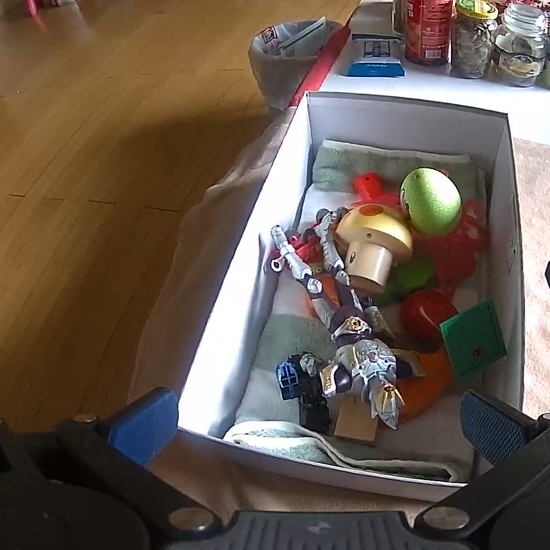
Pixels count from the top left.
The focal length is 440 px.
**Turn the image upside down: which of the green egg at column 430, row 203 or the red ball would now appear higher?**
The red ball.

**If a pointer moved straight across the picture from right to left, would it pass the green block at column 474, row 337 before the yellow mushroom?**
Yes.

**If a spotlight sweeping sideways lit the green block at column 474, row 337 first and then the yellow mushroom, which way was it moving, right or left?**
Left.

**If air were blown at the red ball from the outside inward toward the photo's middle, which way would the red ball be pushed, right or left?**
Left.

